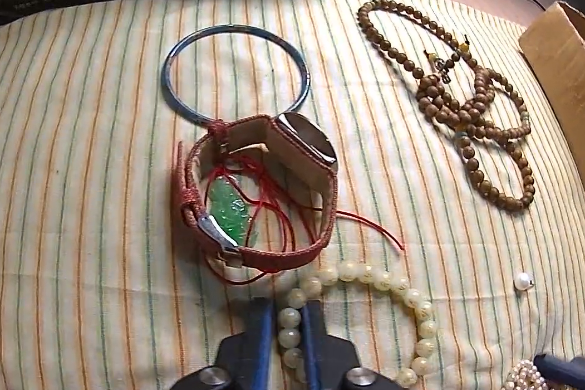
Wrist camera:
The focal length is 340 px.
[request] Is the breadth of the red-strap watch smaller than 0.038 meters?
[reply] No
